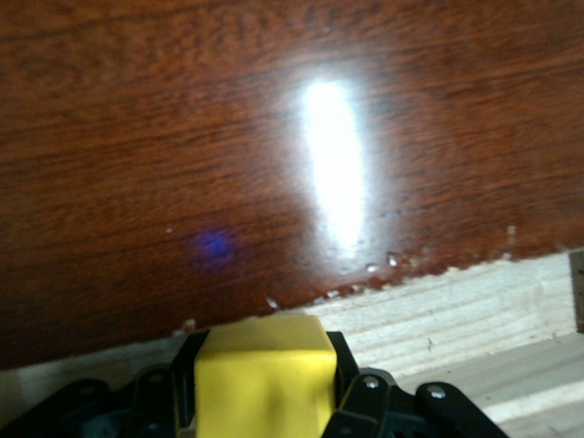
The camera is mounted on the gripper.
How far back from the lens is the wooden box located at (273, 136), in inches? Around 4 in
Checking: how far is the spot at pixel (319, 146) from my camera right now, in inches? Around 4 in
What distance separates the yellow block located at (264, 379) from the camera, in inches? Around 5 in
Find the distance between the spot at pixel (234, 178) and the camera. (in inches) Around 4 in
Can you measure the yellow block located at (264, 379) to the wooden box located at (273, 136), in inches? Around 3 in
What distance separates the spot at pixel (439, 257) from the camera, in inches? Around 4 in
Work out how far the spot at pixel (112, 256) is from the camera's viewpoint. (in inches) Around 3 in
